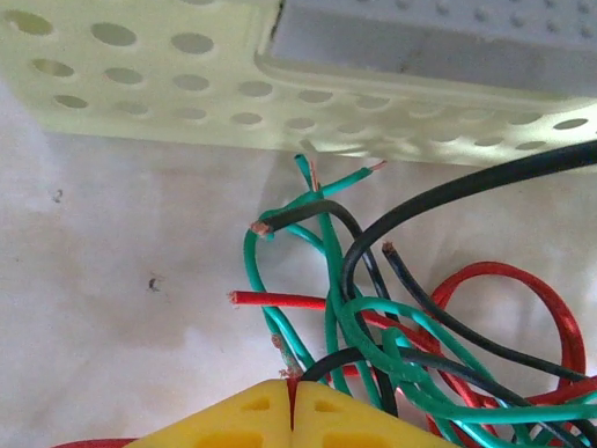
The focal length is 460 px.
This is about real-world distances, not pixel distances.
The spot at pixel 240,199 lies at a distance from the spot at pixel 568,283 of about 4.7 in.
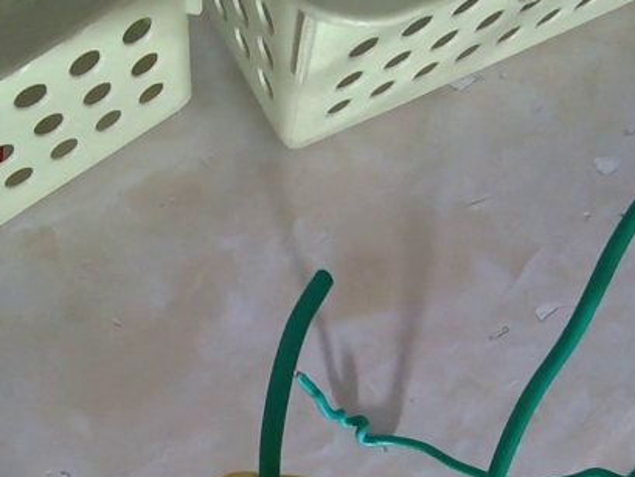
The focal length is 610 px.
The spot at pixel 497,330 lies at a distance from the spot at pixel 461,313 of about 0.5 in.
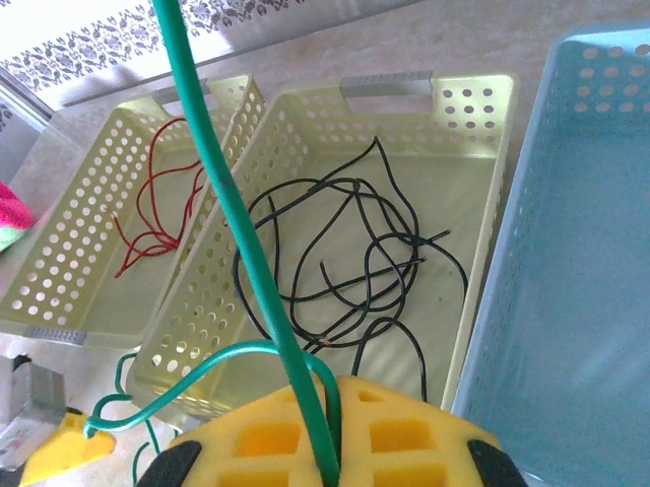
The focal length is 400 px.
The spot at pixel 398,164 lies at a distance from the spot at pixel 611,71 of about 6.8 in.
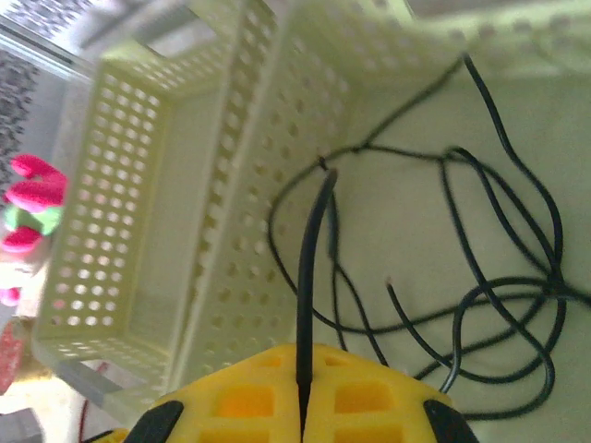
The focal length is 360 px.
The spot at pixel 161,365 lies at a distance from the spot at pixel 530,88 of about 12.5 in.
